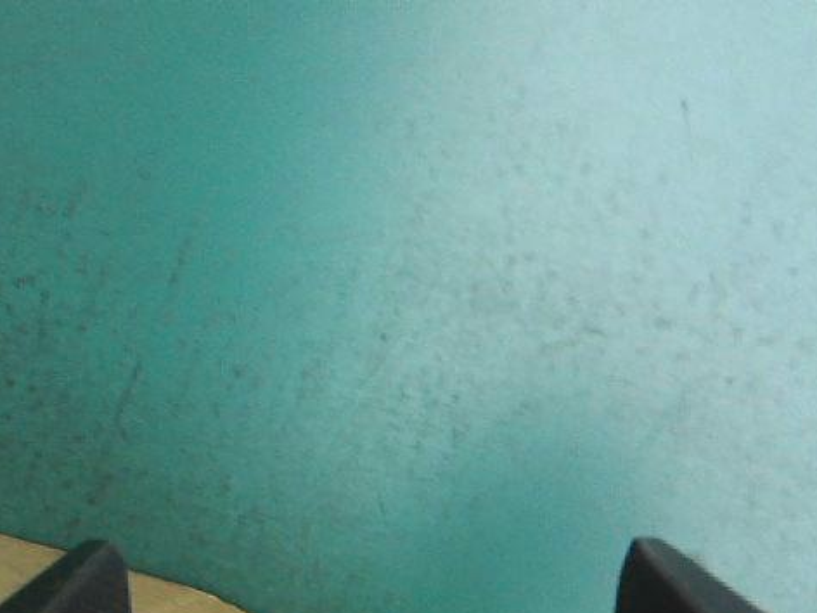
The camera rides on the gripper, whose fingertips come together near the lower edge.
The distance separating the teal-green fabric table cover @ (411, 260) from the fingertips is 6.9 inches.
